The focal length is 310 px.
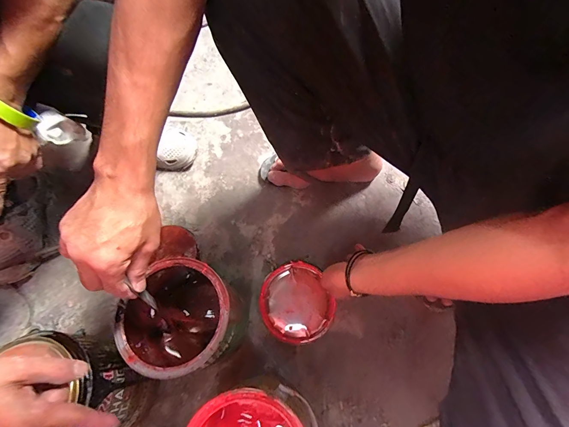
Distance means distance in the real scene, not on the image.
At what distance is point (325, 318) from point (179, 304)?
0.28 meters

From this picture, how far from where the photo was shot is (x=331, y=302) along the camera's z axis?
2.017 ft

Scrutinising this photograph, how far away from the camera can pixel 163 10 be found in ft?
0.86

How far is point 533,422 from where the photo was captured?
0.896 feet

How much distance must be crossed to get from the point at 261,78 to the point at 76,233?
28.1 centimetres

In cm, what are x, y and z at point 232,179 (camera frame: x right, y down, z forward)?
(-12.6, -8.1, 73.6)

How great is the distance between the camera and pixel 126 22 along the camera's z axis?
0.27 m

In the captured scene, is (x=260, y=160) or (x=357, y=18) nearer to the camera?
(x=357, y=18)

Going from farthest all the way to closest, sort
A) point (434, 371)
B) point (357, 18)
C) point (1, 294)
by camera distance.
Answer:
point (1, 294), point (434, 371), point (357, 18)

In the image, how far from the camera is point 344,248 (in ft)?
2.17

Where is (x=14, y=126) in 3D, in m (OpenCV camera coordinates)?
(-0.334, -0.108, 0.381)

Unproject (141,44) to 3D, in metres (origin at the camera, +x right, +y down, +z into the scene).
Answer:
(-0.127, -0.149, 0.272)

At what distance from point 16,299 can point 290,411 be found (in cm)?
61.0

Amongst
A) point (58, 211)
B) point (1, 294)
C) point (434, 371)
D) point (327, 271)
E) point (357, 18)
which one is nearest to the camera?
point (357, 18)

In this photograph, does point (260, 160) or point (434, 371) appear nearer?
point (434, 371)

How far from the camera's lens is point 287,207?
0.70 meters

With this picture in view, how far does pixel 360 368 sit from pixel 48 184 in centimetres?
77.0

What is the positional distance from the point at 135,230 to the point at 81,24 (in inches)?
11.21

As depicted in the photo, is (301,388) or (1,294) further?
(1,294)

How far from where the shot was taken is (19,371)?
0.28 meters

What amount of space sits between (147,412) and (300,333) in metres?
0.30

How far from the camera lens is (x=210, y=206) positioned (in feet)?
2.34

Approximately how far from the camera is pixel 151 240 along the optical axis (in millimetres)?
344
